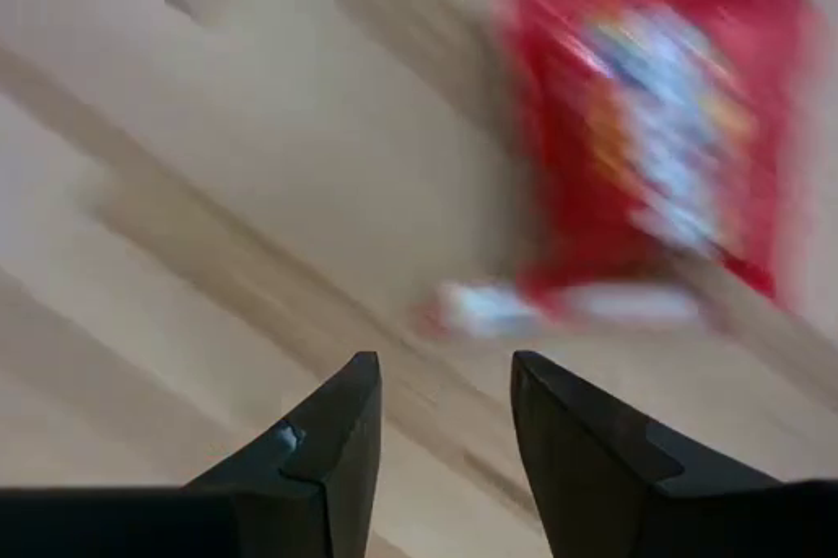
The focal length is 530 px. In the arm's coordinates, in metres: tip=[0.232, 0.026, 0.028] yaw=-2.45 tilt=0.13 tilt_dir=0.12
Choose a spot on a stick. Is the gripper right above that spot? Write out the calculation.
Stick: pixel (542, 306)
Where the gripper would land: (462, 319)
Offset right in the picture ≈ 0.020 m
Offset up in the picture ≈ 0.005 m
Picture right, in the arm's axes = (cos(yaw), sin(yaw)) = (cos(-2.45), sin(-2.45)) = (-0.770, -0.638)
Picture up, in the arm's axes = (-sin(yaw), cos(yaw)) = (0.638, -0.770)
Move = offset right × picture right + offset up × picture up = 0.020 × (-0.770, -0.638) + 0.005 × (0.638, -0.770) = (-0.012, -0.017) m
Target = tip + move = (0.232, 0.026) + (-0.012, -0.017) = (0.220, 0.009) m
Length of the move = √((-0.012)² + (-0.017)²) = 0.021 m
Lined up (within 0.02 m)? 0.021 ≥ 0.02, so no
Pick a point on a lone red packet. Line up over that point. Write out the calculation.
Lone red packet: pixel (656, 130)
Where the gripper would land: (462, 319)
Offset right in the picture ≈ 0.041 m
Offset up in the picture ≈ 0.049 m
Picture right, in the arm's axes = (cos(yaw), sin(yaw)) = (cos(-2.45), sin(-2.45)) = (-0.770, -0.638)
Picture up, in the arm's axes = (-sin(yaw), cos(yaw)) = (0.638, -0.770)
Move = offset right × picture right + offset up × picture up = 0.041 × (-0.770, -0.638) + 0.049 × (0.638, -0.770) = (0.000, -0.064) m
Target = tip + move = (0.232, 0.026) + (0.000, -0.064) = (0.232, -0.038) m
Length of the move = √(0.000² + (-0.064)²) = 0.064 m
Lined up before the move (within 0.02 m)? 0.064 ≥ 0.02, so no
